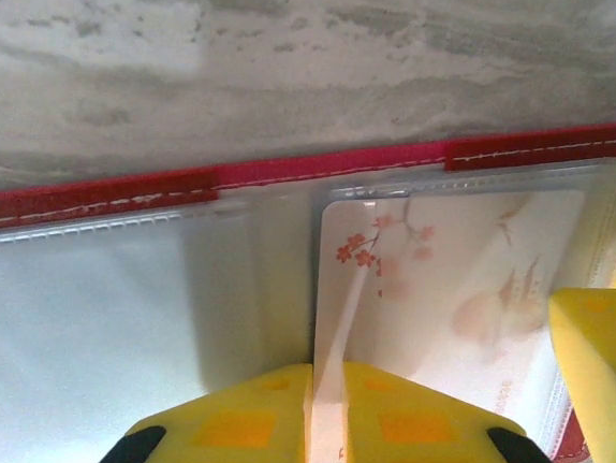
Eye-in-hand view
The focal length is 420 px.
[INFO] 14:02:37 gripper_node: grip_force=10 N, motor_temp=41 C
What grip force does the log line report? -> 10 N
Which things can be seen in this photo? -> A red-edged holder with clear sleeves, a pale floral card, yellow gripper fingers and a grey marbled surface.
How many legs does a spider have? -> Eight legs
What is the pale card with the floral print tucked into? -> A clear plastic sleeve
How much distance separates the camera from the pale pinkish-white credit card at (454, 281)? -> 0.087 m
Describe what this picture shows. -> Yellow gripper fingers are pinching a pale card with red blossoms in the clear sleeve of an open, red-edged holder on a grey marbled surface.
